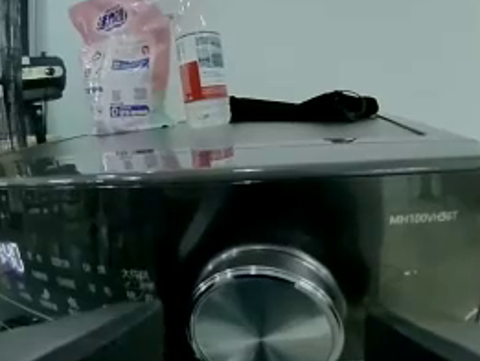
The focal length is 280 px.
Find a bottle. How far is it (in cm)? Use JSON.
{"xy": [197, 43], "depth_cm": 33.6}
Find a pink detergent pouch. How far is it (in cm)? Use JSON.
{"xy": [124, 30], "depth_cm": 41.0}
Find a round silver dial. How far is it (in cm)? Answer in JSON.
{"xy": [267, 308], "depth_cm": 9.2}
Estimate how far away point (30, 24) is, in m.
1.33
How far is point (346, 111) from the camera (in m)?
0.29
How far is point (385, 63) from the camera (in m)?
0.74
